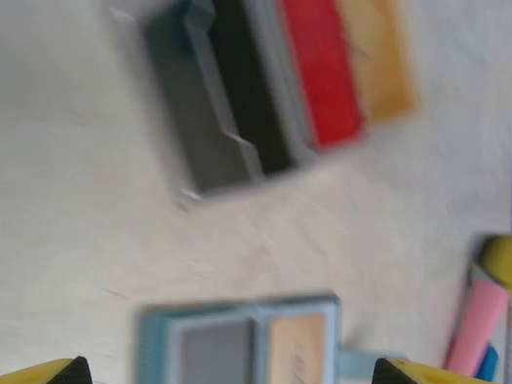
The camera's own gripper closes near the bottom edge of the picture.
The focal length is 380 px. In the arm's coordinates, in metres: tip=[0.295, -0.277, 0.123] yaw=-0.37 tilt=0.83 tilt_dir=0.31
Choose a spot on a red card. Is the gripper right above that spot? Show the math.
Red card: at (317, 68)
Where the gripper would land: (81, 318)
Gap right in the picture ~ 0.088 m
Gap up in the picture ~ 0.117 m
Picture right, in the arm's axes = (cos(yaw), sin(yaw)) = (cos(-0.37), sin(-0.37)) = (0.932, -0.362)
Picture up, in the arm's axes = (-sin(yaw), cos(yaw)) = (0.362, 0.932)
Move = gap right * picture right + gap up * picture up = 0.088 * (0.932, -0.362) + 0.117 * (0.362, 0.932) = (0.124, 0.077) m
New position = tip + move = (0.295, -0.277) + (0.124, 0.077) = (0.419, -0.200) m
Length of the move = sqrt(0.124**2 + 0.077**2) = 0.146 m
Lined up (within 0.02 m)? 0.146 >= 0.02, so no
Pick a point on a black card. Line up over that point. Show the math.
Black card: at (249, 97)
Where the gripper would land: (81, 318)
Gap right in the picture ~ 0.053 m
Gap up in the picture ~ 0.097 m
Picture right, in the arm's axes = (cos(yaw), sin(yaw)) = (cos(-0.37), sin(-0.37)) = (0.932, -0.362)
Picture up, in the arm's axes = (-sin(yaw), cos(yaw)) = (0.362, 0.932)
Move = gap right * picture right + gap up * picture up = 0.053 * (0.932, -0.362) + 0.097 * (0.362, 0.932) = (0.085, 0.071) m
New position = tip + move = (0.295, -0.277) + (0.085, 0.071) = (0.380, -0.206) m
Length of the move = sqrt(0.085**2 + 0.071**2) = 0.111 m
Already lined up (within 0.02 m)? 0.111 >= 0.02, so no
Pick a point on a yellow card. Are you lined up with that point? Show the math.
Yellow card: at (375, 54)
Where the gripper would land: (81, 318)
Gap right in the picture ~ 0.124 m
Gap up in the picture ~ 0.132 m
Picture right, in the arm's axes = (cos(yaw), sin(yaw)) = (cos(-0.37), sin(-0.37)) = (0.932, -0.362)
Picture up, in the arm's axes = (-sin(yaw), cos(yaw)) = (0.362, 0.932)
Move = gap right * picture right + gap up * picture up = 0.124 * (0.932, -0.362) + 0.132 * (0.362, 0.932) = (0.163, 0.078) m
New position = tip + move = (0.295, -0.277) + (0.163, 0.078) = (0.458, -0.199) m
Length of the move = sqrt(0.163**2 + 0.078**2) = 0.181 m
Lined up (within 0.02 m)? 0.181 >= 0.02, so no
